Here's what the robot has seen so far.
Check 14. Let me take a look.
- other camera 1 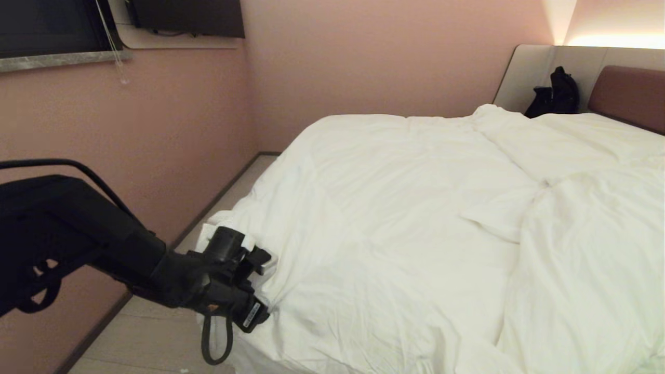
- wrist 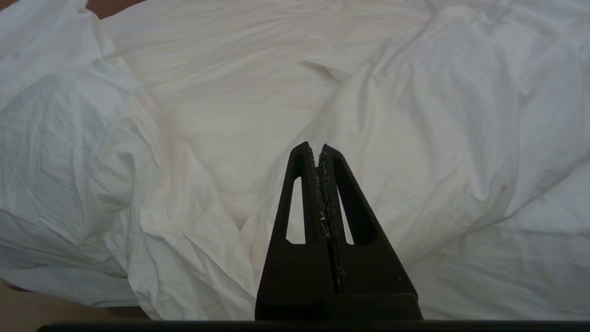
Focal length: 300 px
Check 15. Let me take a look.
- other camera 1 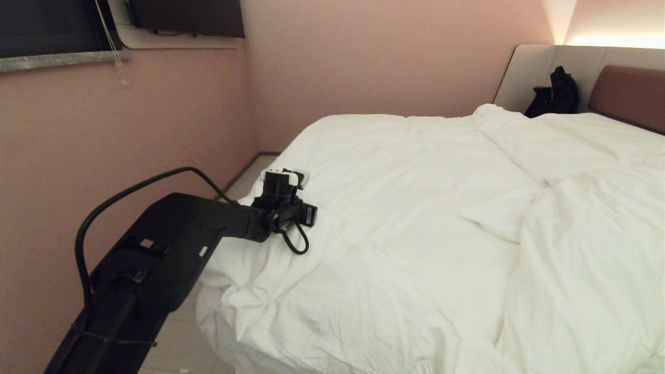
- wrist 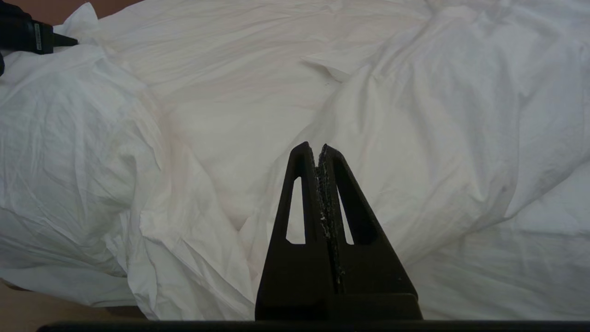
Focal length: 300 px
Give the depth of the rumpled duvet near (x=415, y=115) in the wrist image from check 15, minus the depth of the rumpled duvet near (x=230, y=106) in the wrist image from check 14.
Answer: -0.099 m.
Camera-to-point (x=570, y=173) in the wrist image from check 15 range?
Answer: Around 0.366 m.
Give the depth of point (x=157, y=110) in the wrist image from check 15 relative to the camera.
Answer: Around 0.388 m.
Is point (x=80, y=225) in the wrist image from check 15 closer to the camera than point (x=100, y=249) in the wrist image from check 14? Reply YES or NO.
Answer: YES.
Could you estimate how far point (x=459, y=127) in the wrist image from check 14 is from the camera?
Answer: Around 0.358 m.
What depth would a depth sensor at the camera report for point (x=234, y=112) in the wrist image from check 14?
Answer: Around 0.457 m.
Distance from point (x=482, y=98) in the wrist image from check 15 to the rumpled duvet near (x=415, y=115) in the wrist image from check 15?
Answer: Around 0.083 m.
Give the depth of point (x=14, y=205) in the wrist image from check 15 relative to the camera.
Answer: Around 0.347 m.
